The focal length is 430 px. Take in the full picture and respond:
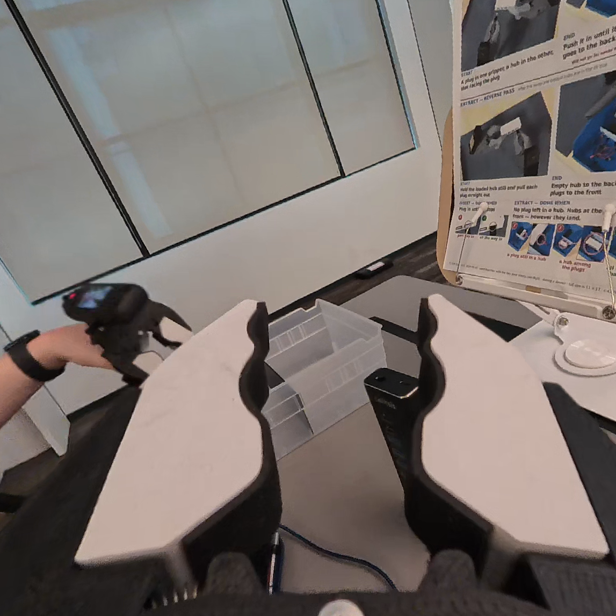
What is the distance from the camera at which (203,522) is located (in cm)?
6.6

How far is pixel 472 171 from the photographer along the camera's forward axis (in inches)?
19.78

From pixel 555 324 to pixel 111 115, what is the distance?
2.902 meters

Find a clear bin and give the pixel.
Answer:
(323,347)

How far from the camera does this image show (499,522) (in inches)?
2.41

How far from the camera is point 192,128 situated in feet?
9.630

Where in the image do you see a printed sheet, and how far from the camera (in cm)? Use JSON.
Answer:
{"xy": [602, 46], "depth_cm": 34.7}

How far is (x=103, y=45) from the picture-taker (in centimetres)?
269.7

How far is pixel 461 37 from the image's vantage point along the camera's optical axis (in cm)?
48.9

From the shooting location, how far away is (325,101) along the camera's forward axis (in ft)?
10.564

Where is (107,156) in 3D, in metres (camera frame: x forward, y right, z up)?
(2.790, -1.187, 0.907)

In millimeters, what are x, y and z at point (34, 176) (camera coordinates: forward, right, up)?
(2673, -1538, 740)

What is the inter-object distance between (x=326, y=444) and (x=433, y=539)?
1.655 ft

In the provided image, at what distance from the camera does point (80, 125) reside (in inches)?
106.95

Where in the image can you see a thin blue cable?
[334, 554]

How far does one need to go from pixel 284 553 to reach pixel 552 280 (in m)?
0.380
